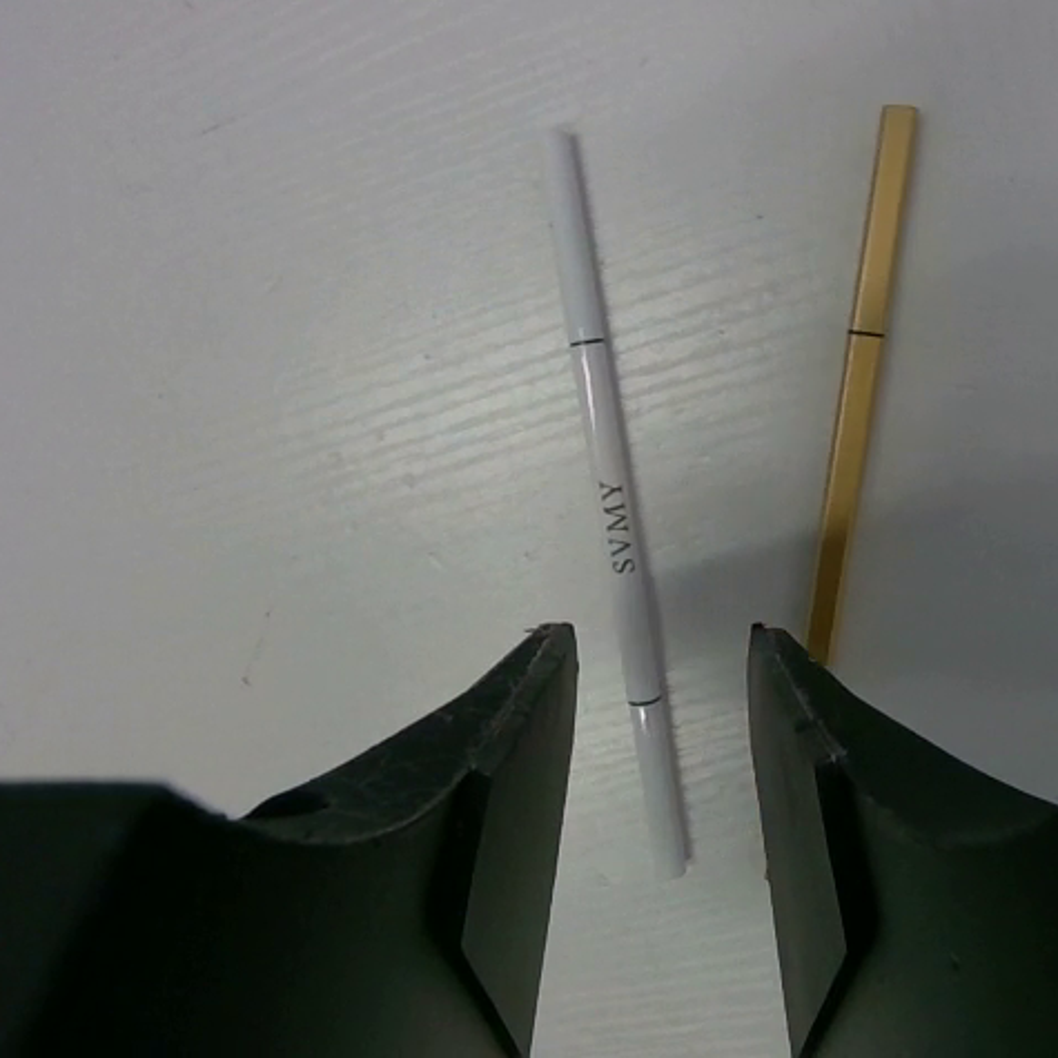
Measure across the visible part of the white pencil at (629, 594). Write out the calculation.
Actual span ~ 15.4 cm
Opposite edges: (554, 130), (675, 873)
Apparent span = sqrt((675 - 554)**2 + (873 - 130)**2) = 753 px
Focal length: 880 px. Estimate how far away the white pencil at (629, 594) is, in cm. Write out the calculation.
Depth = focal length * actual span / apparent span = 880 * 15.4 / 753 = 18.0 cm
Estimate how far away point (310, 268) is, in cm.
18.1
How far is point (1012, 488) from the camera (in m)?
0.16
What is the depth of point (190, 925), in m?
0.04
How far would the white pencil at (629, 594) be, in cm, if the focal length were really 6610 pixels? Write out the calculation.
Depth = focal length * actual span / apparent span = 6610 * 15.4 / 753 = 135.2 cm
